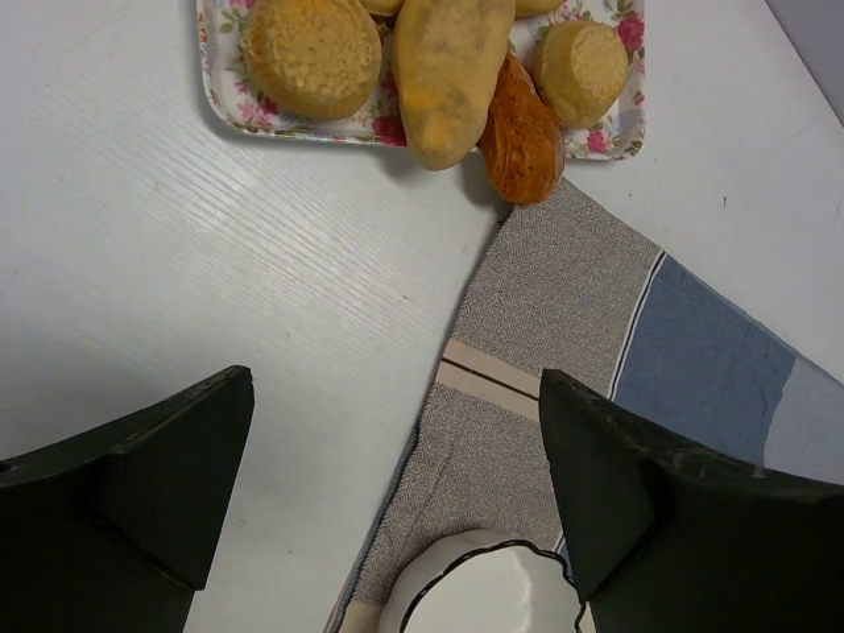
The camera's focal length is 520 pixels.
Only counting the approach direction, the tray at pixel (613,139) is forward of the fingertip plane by 262 mm.
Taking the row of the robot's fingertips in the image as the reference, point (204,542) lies below it.
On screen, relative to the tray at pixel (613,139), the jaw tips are lower.
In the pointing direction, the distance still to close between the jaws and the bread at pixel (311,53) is 172 mm.
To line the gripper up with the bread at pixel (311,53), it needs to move 44 mm left.
